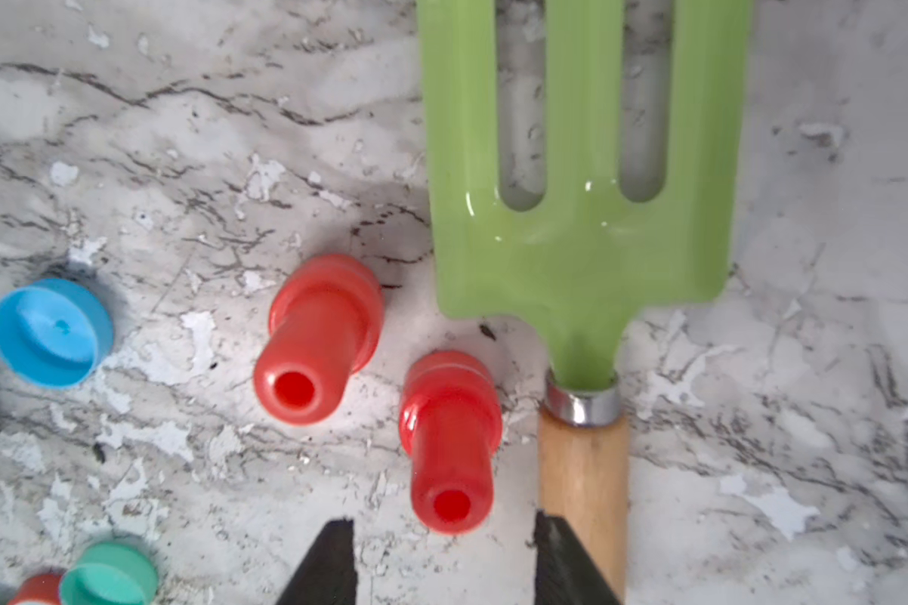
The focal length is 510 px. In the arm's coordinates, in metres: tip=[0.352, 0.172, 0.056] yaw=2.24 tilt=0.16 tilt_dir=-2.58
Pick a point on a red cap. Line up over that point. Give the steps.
Red cap: pixel (450, 419)
Where the gripper would land: (433, 510)
Gap right in the picture ≈ 0.004 m
Gap up in the picture ≈ 0.011 m
Picture right, in the arm's axes = (cos(yaw), sin(yaw)) = (cos(2.24), sin(2.24)) = (-0.620, 0.784)
Picture up, in the arm's axes = (-sin(yaw), cos(yaw)) = (-0.784, -0.620)
Move = gap right × picture right + gap up × picture up = 0.004 × (-0.620, 0.784) + 0.011 × (-0.784, -0.620) = (-0.011, -0.004) m
Target = tip + move = (0.352, 0.172) + (-0.011, -0.004) = (0.341, 0.168) m
Length of the move = √((-0.011)² + (-0.004)²) = 0.012 m
Already lined up (within 0.02 m)? 0.012 < 0.02, so yes
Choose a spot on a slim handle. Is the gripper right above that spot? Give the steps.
Slim handle: pixel (581, 457)
Where the gripper would land: (433, 510)
Gap right in the picture ≈ 0.035 m
Gap up in the picture ≈ 0.001 m
Picture right, in the arm's axes = (cos(yaw), sin(yaw)) = (cos(2.24), sin(2.24)) = (-0.620, 0.784)
Picture up, in the arm's axes = (-sin(yaw), cos(yaw)) = (-0.784, -0.620)
Move = gap right × picture right + gap up × picture up = 0.035 × (-0.620, 0.784) + 0.001 × (-0.784, -0.620) = (-0.022, 0.027) m
Target = tip + move = (0.352, 0.172) + (-0.022, 0.027) = (0.330, 0.199) m
Length of the move = √((-0.022)² + 0.027²) = 0.035 m
Lined up (within 0.02 m)? 0.035 ≥ 0.02, so no
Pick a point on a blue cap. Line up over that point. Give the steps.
Blue cap: pixel (52, 331)
Where the gripper would land: (433, 510)
Gap right in the picture ≈ -0.101 m
Gap up in the picture ≈ 0.020 m
Picture right, in the arm's axes = (cos(yaw), sin(yaw)) = (cos(2.24), sin(2.24)) = (-0.620, 0.784)
Picture up, in the arm's axes = (-sin(yaw), cos(yaw)) = (-0.784, -0.620)
Move = gap right × picture right + gap up × picture up = -0.101 × (-0.620, 0.784) + 0.020 × (-0.784, -0.620) = (0.047, -0.092) m
Target = tip + move = (0.352, 0.172) + (0.047, -0.092) = (0.399, 0.080) m
Length of the move = √(0.047² + (-0.092)²) = 0.103 m
Already lined up (within 0.02 m)? 0.103 ≥ 0.02, so no
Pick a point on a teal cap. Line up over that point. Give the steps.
Teal cap: pixel (107, 589)
Where the gripper would land: (433, 510)
Gap right in the picture ≈ -0.103 m
Gap up in the picture ≈ -0.064 m
Picture right, in the arm's axes = (cos(yaw), sin(yaw)) = (cos(2.24), sin(2.24)) = (-0.620, 0.784)
Picture up, in the arm's axes = (-sin(yaw), cos(yaw)) = (-0.784, -0.620)
Move = gap right × picture right + gap up × picture up = -0.103 × (-0.620, 0.784) + (-0.064) × (-0.784, -0.620) = (0.114, -0.041) m
Target = tip + move = (0.352, 0.172) + (0.114, -0.041) = (0.466, 0.131) m
Length of the move = √(0.114² + (-0.041)²) = 0.121 m
Already lined up (within 0.02 m)? 0.121 ≥ 0.02, so no
